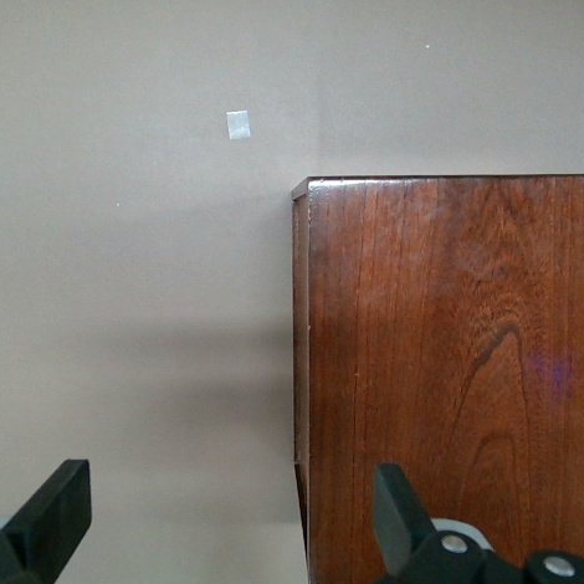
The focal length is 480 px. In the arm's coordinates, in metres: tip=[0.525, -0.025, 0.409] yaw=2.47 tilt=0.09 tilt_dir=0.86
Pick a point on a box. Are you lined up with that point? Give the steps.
Box: at (471, 360)
Where the gripper would land: (256, 282)
Gap right in the image ~ 0.172 m
Gap up in the image ~ -0.033 m
Image right, in the arm's axes = (cos(yaw), sin(yaw)) = (cos(2.47), sin(2.47)) = (-0.783, 0.622)
Image up, in the arm's axes = (-sin(yaw), cos(yaw)) = (-0.622, -0.783)
Move = gap right * image right + gap up * image up = 0.172 * (-0.783, 0.622) + (-0.033) * (-0.622, -0.783) = (-0.114, 0.133) m
Goal = tip + move = (0.525, -0.025) + (-0.114, 0.133) = (0.411, 0.108) m
Distance to move = sqrt((-0.114)**2 + 0.133**2) = 0.175 m
Lined up (within 0.02 m)? 0.175 >= 0.02, so no
